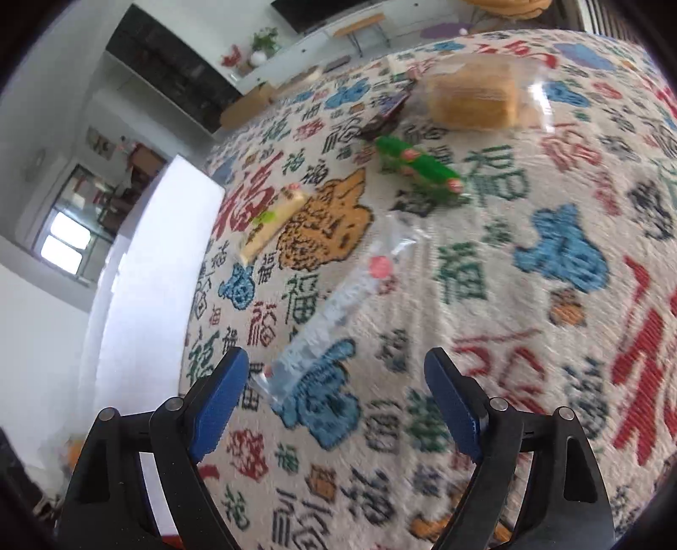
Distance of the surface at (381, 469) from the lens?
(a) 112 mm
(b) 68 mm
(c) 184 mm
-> a
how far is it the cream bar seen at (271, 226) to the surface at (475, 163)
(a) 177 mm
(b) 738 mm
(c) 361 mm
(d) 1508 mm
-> a
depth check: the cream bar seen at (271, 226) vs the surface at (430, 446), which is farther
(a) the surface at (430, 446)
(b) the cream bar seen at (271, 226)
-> b
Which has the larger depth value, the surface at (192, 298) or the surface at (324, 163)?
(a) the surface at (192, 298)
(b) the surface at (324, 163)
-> a
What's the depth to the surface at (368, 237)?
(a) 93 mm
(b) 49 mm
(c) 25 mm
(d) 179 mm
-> d
